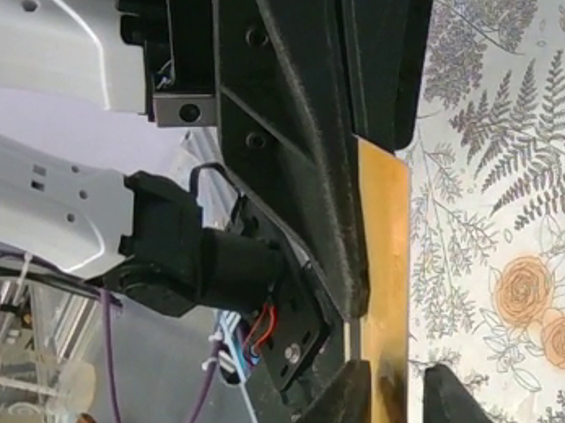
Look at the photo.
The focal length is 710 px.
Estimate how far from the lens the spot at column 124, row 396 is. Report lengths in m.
I'd estimate 0.824 m.
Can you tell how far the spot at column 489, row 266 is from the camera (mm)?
394 mm or so.
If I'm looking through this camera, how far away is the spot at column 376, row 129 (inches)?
6.3 in from the camera.
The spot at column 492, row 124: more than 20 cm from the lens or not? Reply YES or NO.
YES
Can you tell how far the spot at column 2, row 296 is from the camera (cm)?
I'd say 138.6 cm.
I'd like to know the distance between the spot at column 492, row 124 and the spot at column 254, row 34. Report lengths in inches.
Roughly 10.5 in.
